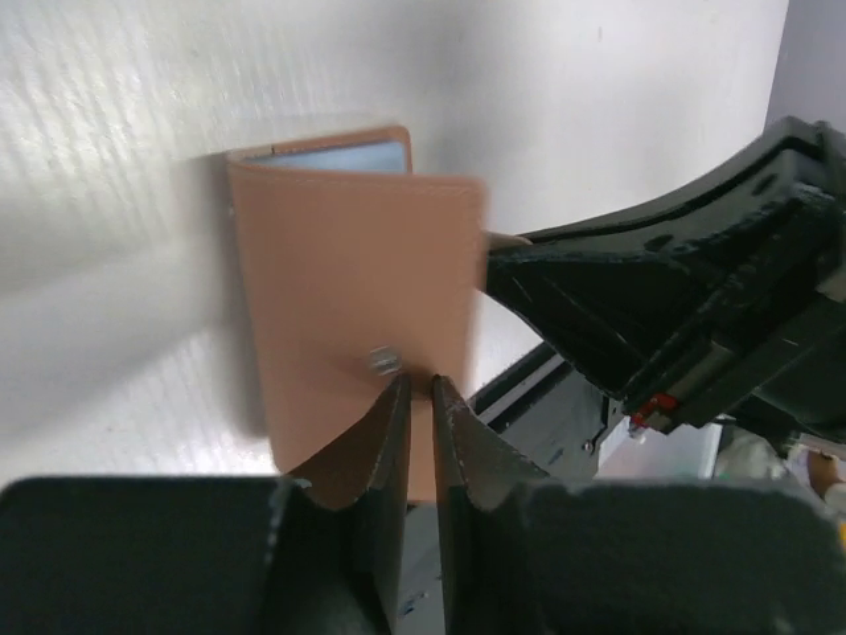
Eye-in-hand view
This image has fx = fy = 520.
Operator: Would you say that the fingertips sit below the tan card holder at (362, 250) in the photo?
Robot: Yes.
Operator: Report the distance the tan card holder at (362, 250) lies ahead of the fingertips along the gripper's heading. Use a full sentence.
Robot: Looking down the gripper's axis, the fingertips are behind the tan card holder at (362, 250) by 1.0 inches.
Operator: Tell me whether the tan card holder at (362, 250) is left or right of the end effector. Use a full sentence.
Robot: Relative to the end effector, the tan card holder at (362, 250) falls on the left.
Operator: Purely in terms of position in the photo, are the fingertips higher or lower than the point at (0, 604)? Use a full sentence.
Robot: In the photo, the fingertips appear higher than the point at (0, 604).
